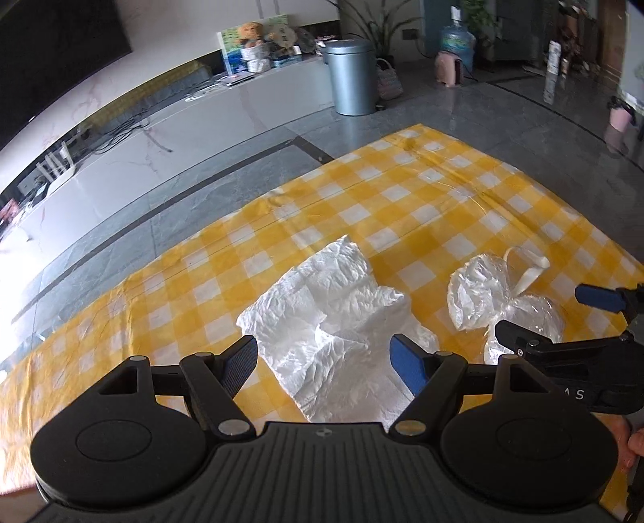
The depth of the point at column 124, row 64 is 964 mm.
Looking at the point at column 438, row 27 and the crumpled white plastic bag at column 322, row 322, the one further back is the point at column 438, row 27.
Relative to the camera, the point at column 214, row 47 sits at a depth of 1165 mm.
The point at column 178, row 171 is more remote from the camera than the point at column 256, row 396 by 1070 mm.
In camera coordinates, the point at column 253, row 223 has a depth of 354 mm.
From the point at column 256, row 396 to the point at column 178, row 171 it is 1380 mm.
The camera sees the point at column 179, row 69 at a depth of 1166 mm.
The vector from the crumpled white plastic bag at column 322, row 322 to the point at column 438, row 27 has a length of 2560 mm.
